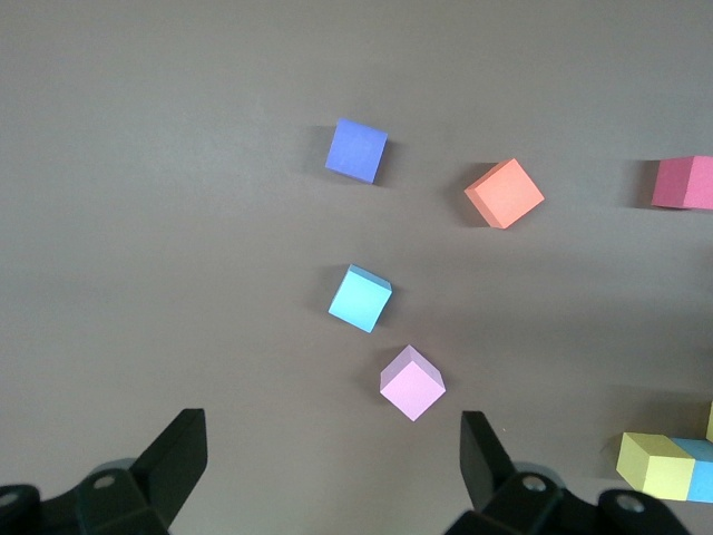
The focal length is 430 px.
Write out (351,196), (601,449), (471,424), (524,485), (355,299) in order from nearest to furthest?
1. (524,485)
2. (471,424)
3. (355,299)
4. (351,196)
5. (601,449)

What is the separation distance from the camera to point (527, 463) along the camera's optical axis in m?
0.64

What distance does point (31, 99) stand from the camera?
56.5 centimetres

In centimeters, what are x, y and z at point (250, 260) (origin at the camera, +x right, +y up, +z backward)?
(-15.2, 1.6, -59.6)

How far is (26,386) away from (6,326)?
3.68 inches

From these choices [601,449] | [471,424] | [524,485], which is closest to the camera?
[524,485]

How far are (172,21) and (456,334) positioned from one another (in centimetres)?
55.9

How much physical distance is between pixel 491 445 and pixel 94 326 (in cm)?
64.6

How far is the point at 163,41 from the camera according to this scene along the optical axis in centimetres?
55.1

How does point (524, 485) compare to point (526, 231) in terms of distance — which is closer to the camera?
point (524, 485)

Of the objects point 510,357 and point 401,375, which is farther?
point 510,357

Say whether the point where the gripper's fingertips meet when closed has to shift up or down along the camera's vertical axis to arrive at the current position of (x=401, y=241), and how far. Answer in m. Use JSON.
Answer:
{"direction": "up", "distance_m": 0.104}

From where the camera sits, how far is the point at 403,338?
611mm

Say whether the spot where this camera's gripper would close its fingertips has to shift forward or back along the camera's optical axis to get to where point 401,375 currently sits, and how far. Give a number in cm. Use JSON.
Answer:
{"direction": "forward", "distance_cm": 39.0}

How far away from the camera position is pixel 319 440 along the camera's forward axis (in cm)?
64.0

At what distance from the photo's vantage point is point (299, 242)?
591 mm

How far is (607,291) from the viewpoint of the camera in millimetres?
596

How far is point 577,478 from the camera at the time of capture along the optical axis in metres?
0.64

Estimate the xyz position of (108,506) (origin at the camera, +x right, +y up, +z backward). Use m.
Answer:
(-0.056, -0.052, -0.095)

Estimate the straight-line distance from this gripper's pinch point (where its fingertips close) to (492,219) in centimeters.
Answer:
43.2

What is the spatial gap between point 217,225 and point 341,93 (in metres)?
0.24

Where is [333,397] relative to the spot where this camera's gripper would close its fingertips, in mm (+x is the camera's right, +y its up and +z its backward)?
(-28, -120, -464)

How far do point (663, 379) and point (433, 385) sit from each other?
1.142 ft

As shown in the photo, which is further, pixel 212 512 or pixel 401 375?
pixel 212 512

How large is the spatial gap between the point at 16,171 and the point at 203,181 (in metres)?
0.26

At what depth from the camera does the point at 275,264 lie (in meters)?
0.60

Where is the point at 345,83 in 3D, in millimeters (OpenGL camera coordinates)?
(-18, 244, -556)
